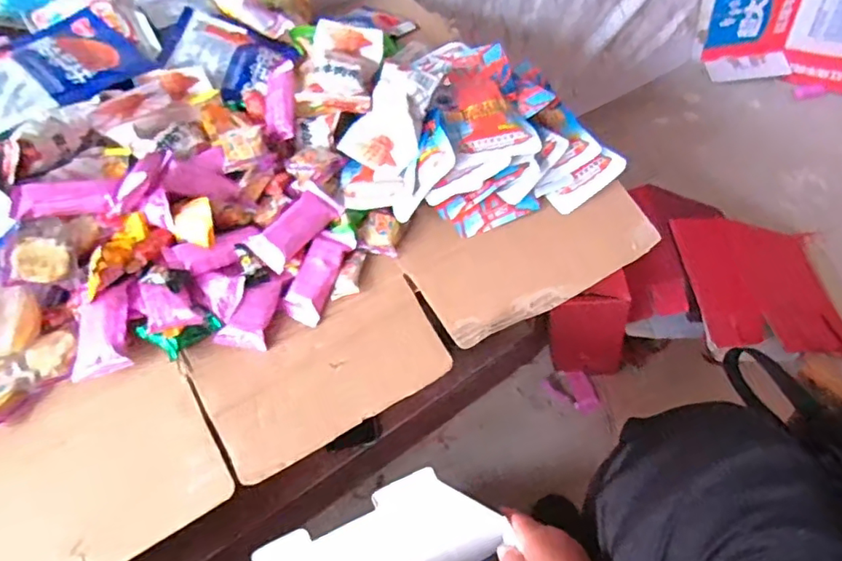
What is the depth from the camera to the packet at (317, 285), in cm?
56.2
